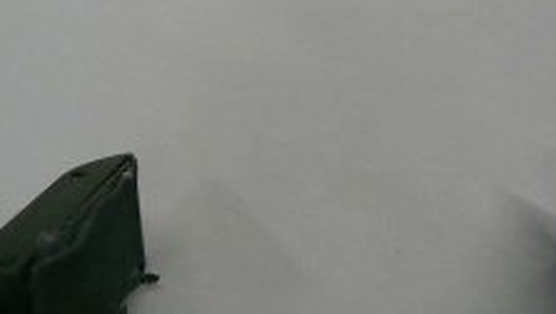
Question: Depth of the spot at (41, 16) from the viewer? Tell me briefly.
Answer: The camera is 13.9 cm from the spot at (41, 16).

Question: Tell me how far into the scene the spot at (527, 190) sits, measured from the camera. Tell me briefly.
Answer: Roughly 11.3 cm from the viewpoint.

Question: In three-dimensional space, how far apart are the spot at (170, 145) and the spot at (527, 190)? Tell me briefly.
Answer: I'd say 7.7 cm.

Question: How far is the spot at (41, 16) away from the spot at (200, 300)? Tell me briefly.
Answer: That's roughly 8.5 cm.

